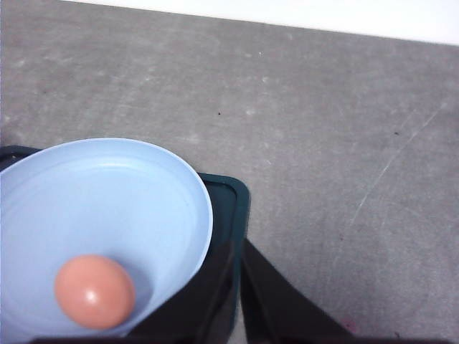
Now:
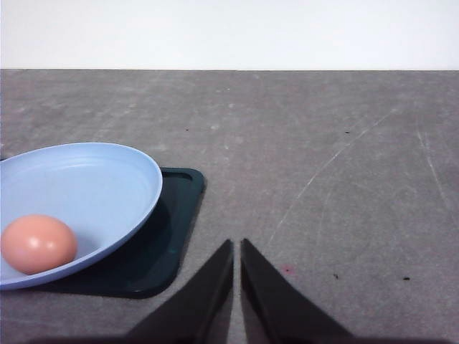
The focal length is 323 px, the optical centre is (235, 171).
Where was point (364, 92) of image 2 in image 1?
[411, 74]
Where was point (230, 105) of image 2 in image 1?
[264, 79]
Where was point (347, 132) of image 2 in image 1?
[396, 134]
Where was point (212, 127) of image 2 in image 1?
[247, 112]
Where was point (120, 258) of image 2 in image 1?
hidden
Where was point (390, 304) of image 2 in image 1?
out of view
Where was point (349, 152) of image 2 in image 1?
[401, 163]
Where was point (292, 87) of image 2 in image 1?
[332, 57]
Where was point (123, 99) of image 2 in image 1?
[140, 57]
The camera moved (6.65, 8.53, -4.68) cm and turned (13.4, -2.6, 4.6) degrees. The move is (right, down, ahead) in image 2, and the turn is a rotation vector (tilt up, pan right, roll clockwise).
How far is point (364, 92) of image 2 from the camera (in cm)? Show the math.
Same point in image 1: (411, 74)
Lens distortion: small
Corrected for the turn = (411, 74) rotated by (-13.4, 2.6, -4.6) degrees = (417, 137)
Parallax in x = 417 − 364 = 53 px
Pixels from centre = 417 − 235 = 182 px
Depth = (focal length × move right − pixels from centre × move ahead) / parallax = (323 × 6.65 − 182 × (-4.68)) / 53 = (2147.95 − (-851.76)) / 53 = 2999.71 / 53 = 56.6 cm
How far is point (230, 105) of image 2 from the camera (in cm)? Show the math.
Same point in image 1: (264, 79)
Lens distortion: small
Corrected for the turn = (264, 79) rotated by (-13.4, 2.6, -4.6) degrees = (273, 154)
Parallax in y = 154 − 105 = 49 px
Pixels from centre = 154 − 171 = -17 px
Depth = (focal length × move down − pixels from centre × move ahead) / parallax = (323 × 8.53 − (-17) × (-4.68)) / 49 = (2755.19 − 79.56) / 49 = 2675.63 / 49 = 54.6 cm
